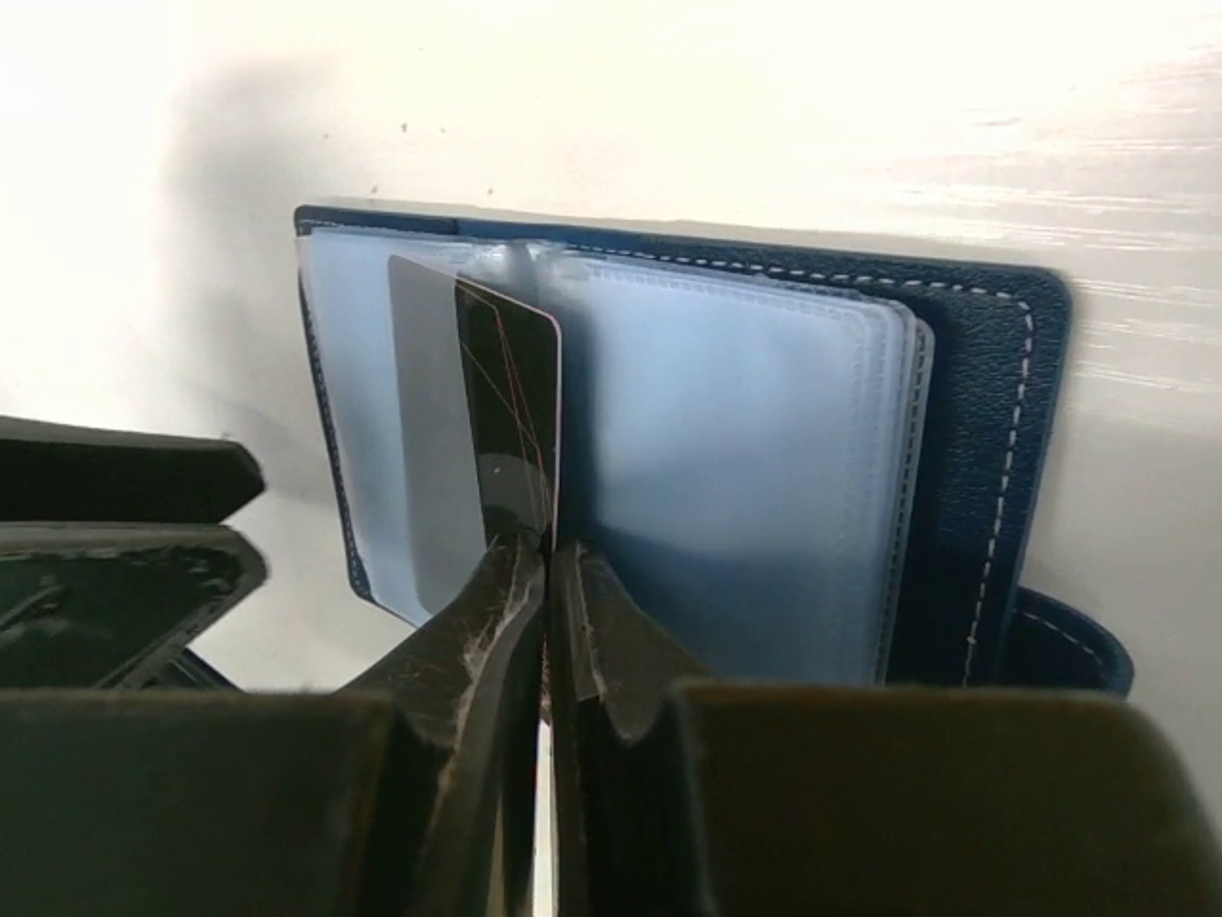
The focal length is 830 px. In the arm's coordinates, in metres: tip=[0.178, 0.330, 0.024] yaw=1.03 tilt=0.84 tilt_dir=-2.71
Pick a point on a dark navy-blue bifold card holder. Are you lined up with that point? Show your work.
Dark navy-blue bifold card holder: at (982, 631)
Going straight down, the gripper lands at: (548, 556)
Offset right in the picture ~ 0.070 m
Offset up in the picture ~ 0.016 m (measured in the arm's xy plane; from this camera angle, the point appears below the landing spot)
Picture right, in the arm's axes = (cos(yaw), sin(yaw)) = (cos(1.03), sin(1.03)) = (0.515, 0.857)
Picture up, in the arm's axes = (-sin(yaw), cos(yaw)) = (-0.857, 0.515)
Move = offset right * picture right + offset up * picture up = 0.070 * (0.515, 0.857) + 0.016 * (-0.857, 0.515) = (0.022, 0.068) m
Goal = tip + move = (0.178, 0.330) + (0.022, 0.068) = (0.200, 0.398) m
Distance to move = sqrt(0.022**2 + 0.068**2) = 0.071 m
Lined up (within 0.02 m)? 0.071 >= 0.02, so no
